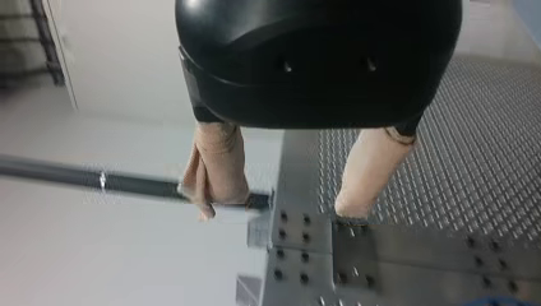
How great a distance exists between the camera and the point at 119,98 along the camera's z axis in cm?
174.3

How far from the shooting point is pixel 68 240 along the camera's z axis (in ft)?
4.196

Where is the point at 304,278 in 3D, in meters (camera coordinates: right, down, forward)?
(0.033, 0.128, 0.437)

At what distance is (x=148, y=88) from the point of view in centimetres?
169.4

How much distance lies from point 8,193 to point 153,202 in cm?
52.2

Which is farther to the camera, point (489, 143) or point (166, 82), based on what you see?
point (166, 82)

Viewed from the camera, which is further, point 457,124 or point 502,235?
point 457,124

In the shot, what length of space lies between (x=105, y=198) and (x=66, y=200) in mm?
129

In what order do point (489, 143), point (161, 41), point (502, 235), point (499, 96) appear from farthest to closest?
point (161, 41)
point (499, 96)
point (489, 143)
point (502, 235)

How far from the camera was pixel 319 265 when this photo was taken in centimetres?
45.3

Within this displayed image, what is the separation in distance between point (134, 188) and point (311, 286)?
0.304m

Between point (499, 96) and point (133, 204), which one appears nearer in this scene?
point (499, 96)

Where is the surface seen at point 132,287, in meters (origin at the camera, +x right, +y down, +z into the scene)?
(-0.428, 0.367, 1.167)

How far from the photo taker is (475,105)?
2.650 ft

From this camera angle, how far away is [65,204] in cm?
139.6

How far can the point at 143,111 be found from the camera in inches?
69.82

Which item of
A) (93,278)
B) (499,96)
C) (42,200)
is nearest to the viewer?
(499,96)

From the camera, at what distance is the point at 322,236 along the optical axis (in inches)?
19.20

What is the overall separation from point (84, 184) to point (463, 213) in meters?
0.548

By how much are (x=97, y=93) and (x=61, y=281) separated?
2.933 ft

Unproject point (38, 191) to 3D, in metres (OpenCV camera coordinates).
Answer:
(-0.868, 0.099, 1.432)

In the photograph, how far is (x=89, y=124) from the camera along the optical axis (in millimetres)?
1752

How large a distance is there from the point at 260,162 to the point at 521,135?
1.002 metres
